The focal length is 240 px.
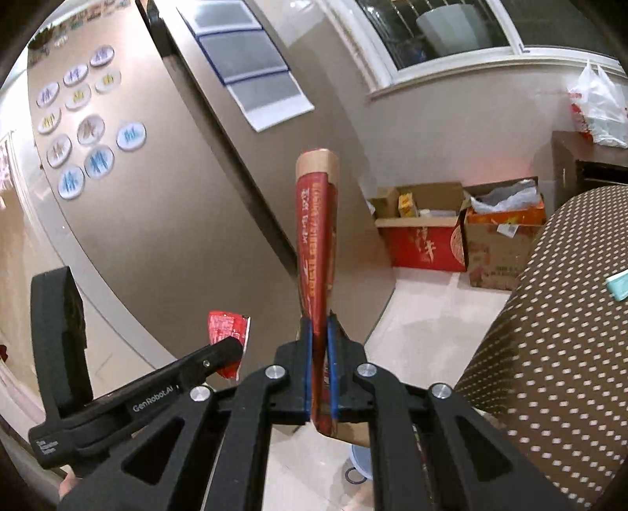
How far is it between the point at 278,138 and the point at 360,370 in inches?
28.01

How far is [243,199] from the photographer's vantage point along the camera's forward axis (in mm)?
621

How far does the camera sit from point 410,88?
815 mm

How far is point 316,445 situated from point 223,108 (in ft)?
3.74

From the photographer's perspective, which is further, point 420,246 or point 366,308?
point 420,246

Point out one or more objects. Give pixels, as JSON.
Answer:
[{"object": "wrapper", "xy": [228, 334]}, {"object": "brown dotted cloth", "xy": [557, 334]}]

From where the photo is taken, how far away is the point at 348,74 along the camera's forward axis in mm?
927

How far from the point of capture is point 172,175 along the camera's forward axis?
45.6 centimetres

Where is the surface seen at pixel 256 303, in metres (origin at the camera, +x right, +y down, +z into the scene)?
(-0.163, 0.111, 0.644)

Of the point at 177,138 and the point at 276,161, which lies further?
the point at 276,161

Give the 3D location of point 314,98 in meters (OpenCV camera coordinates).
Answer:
(-0.008, -0.604, 0.737)

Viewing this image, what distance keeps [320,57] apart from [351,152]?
1.908 ft

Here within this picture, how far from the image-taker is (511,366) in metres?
0.13

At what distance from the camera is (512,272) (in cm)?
75.9

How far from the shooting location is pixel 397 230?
1.14 m

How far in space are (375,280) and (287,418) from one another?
103.3 cm

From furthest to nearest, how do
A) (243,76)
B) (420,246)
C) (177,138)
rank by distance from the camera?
(420,246), (243,76), (177,138)

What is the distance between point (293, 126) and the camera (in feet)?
2.23
